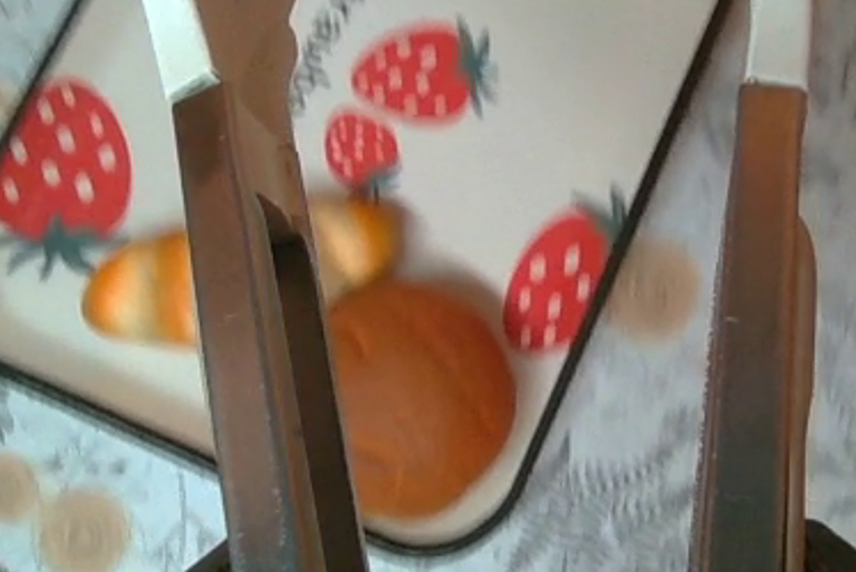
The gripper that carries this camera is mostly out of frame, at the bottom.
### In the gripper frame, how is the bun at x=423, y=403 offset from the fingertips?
3.4 centimeters left; 12.4 centimeters down; 20.6 centimeters forward

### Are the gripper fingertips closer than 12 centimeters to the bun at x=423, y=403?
No

